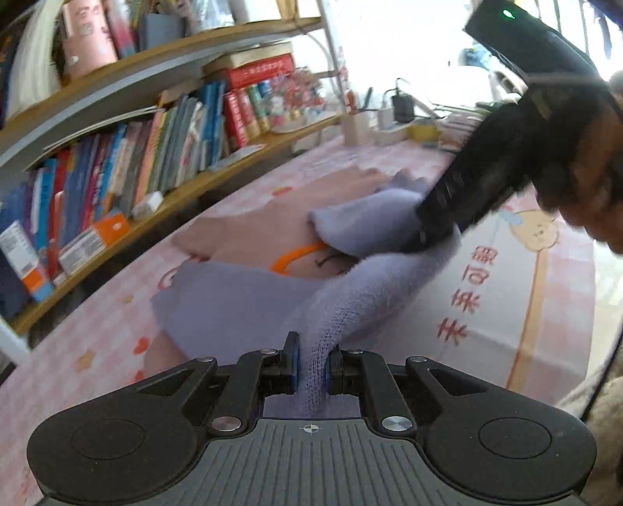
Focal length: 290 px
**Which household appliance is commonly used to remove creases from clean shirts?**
An iron.

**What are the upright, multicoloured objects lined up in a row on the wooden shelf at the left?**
Books.

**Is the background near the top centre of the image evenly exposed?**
No, it is overexposed.

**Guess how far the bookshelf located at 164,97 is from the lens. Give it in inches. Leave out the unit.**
17.6

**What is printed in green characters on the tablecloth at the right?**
The characters are red, not green.

